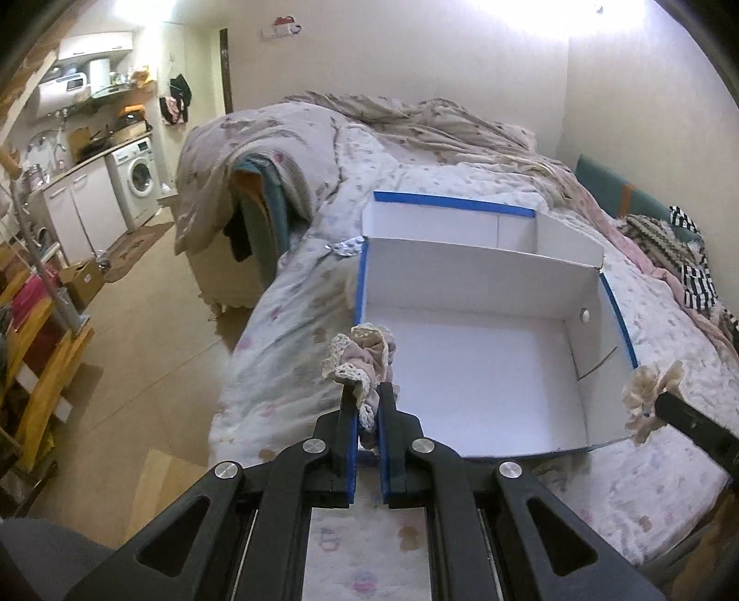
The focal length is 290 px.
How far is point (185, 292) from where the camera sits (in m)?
1.27

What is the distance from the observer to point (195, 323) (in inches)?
43.34

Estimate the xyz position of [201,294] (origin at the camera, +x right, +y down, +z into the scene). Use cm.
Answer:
(-69.9, -3.3, 104.4)

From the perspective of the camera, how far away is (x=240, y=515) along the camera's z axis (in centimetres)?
5.1

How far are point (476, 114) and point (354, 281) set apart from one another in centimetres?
158.4

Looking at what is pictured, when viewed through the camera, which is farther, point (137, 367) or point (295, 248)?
point (137, 367)

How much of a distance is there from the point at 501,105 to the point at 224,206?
1.72 meters

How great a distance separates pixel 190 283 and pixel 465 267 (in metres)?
1.46

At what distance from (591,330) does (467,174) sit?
86.3 cm

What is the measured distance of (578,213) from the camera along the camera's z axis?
0.91m

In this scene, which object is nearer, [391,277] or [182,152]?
[391,277]

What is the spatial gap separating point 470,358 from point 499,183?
0.84 m

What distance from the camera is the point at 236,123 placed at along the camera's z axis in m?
0.67

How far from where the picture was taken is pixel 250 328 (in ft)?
1.38

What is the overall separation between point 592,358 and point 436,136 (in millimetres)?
1322

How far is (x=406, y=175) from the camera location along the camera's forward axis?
0.96m

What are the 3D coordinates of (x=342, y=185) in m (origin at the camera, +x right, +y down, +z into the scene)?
(-0.070, -0.306, 0.714)

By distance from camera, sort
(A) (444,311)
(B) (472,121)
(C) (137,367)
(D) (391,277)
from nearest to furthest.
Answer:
(D) (391,277), (A) (444,311), (C) (137,367), (B) (472,121)

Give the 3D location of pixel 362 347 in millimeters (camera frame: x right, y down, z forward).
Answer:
(-3, 22, 129)

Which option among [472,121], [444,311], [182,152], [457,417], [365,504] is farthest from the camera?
[472,121]

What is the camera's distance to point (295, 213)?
2.103ft

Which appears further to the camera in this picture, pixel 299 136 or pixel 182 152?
pixel 182 152

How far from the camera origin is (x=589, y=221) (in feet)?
2.85
